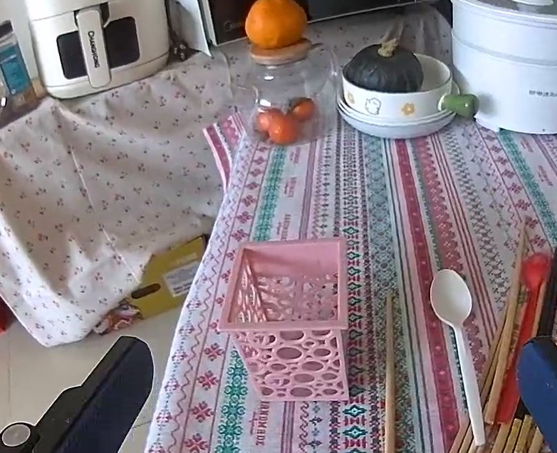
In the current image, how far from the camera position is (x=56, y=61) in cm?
59.9

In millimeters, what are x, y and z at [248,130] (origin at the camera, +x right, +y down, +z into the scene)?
(-46, -140, 631)

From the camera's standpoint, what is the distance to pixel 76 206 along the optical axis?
70.0 centimetres

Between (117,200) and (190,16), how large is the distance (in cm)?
33.7

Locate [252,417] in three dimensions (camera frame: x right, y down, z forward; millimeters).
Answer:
(-23, 144, 310)

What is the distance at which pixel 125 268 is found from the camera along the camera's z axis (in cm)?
69.8

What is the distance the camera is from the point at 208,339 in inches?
14.72

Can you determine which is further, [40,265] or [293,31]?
[40,265]

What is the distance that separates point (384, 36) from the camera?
0.760 m

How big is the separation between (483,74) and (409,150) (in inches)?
5.80

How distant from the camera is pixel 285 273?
0.321m

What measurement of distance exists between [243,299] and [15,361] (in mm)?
754

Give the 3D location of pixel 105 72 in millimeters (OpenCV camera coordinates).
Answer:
(-258, -219, 576)

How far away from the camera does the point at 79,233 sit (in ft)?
2.317

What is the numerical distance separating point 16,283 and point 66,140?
0.276 metres

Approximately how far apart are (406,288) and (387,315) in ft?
0.129

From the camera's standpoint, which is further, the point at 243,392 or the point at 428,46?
the point at 428,46

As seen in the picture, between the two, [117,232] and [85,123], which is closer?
[85,123]

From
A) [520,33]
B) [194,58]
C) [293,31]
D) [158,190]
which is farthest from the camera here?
[158,190]

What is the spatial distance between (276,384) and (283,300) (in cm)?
6.9

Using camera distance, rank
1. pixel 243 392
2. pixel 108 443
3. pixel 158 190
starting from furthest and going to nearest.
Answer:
1. pixel 158 190
2. pixel 243 392
3. pixel 108 443

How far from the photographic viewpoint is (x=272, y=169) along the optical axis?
21.96 inches

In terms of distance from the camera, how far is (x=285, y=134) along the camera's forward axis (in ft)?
1.938
